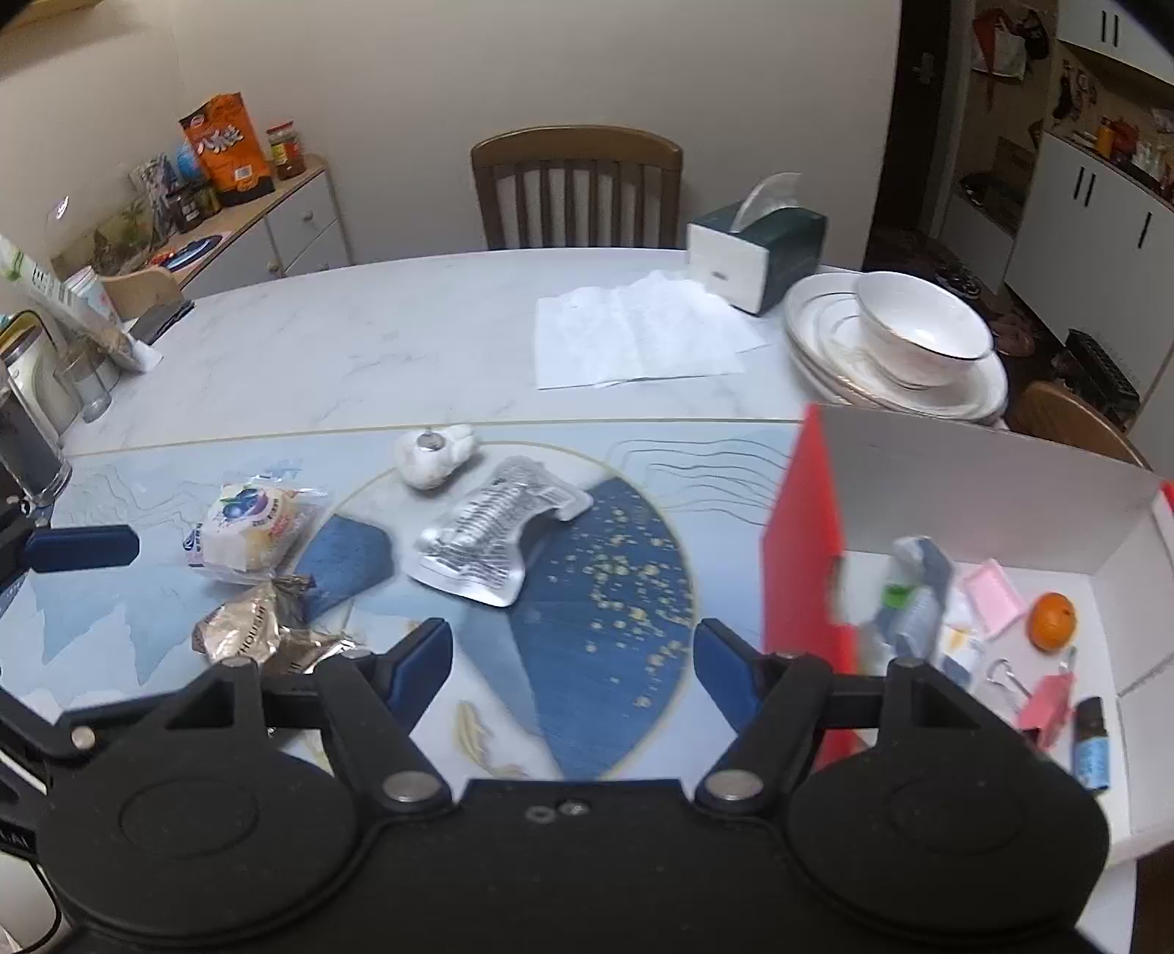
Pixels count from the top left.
Would you say the white plush charm seen at (425, 455) is wider than 3 centimetres? (yes/no)
Yes
